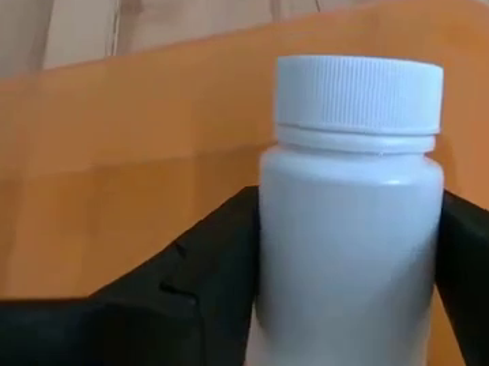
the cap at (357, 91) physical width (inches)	0.6
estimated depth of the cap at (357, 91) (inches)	3.2
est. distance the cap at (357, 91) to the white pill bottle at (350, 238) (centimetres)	2.7
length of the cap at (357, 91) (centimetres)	3.3
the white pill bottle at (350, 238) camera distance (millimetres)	80
